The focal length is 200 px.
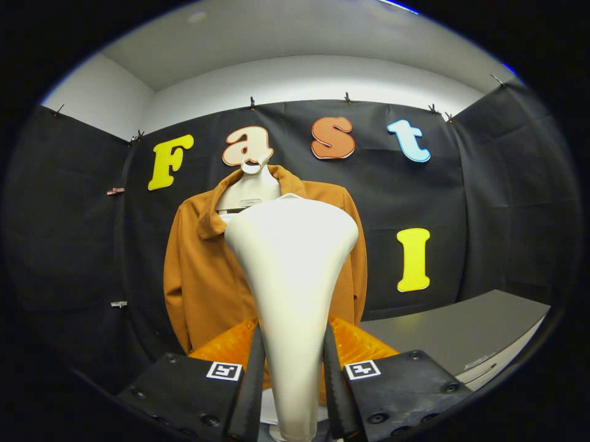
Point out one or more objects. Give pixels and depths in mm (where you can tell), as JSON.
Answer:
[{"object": "white garment steamer", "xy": [293, 258]}, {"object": "brown collared jacket", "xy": [198, 270], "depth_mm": 364}, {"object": "white mannequin bust", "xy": [247, 190], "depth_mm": 404}, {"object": "grey table", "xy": [450, 331]}]

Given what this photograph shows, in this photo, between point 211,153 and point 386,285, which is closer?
point 386,285

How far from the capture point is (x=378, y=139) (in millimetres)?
812

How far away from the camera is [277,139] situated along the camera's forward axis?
82.6 cm

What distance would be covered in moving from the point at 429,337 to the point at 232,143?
3.471 feet

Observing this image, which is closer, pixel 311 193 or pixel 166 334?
pixel 311 193

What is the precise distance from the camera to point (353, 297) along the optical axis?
32.9 cm

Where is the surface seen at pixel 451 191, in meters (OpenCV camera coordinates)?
(0.791, -0.185, 0.785)

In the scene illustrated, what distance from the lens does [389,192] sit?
0.80 meters

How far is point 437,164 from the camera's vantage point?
0.79 m

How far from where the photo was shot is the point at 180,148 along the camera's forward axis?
2.824ft

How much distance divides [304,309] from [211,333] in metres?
0.36

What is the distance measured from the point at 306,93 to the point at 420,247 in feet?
4.33

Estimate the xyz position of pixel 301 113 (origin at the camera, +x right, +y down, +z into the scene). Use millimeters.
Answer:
(31, -602, 847)

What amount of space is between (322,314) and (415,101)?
152.7 cm

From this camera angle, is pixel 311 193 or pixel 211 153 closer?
pixel 311 193

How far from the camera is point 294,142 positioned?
0.83 meters

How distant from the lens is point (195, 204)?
416 millimetres
